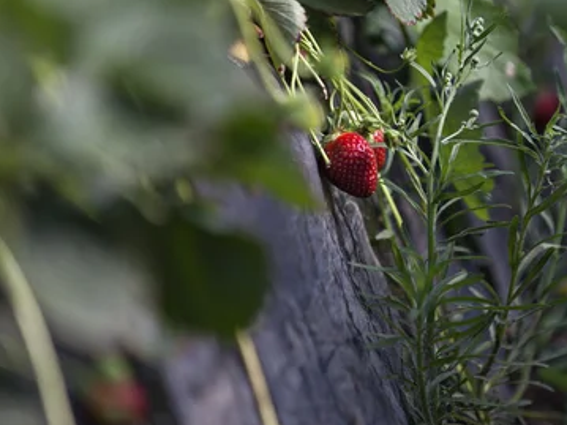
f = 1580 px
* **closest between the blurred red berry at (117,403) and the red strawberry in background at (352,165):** The blurred red berry
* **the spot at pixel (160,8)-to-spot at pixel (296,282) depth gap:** 4.2 inches
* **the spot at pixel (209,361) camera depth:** 23.4 inches
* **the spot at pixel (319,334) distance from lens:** 26.0 inches
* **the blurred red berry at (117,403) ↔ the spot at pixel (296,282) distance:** 4.4 inches
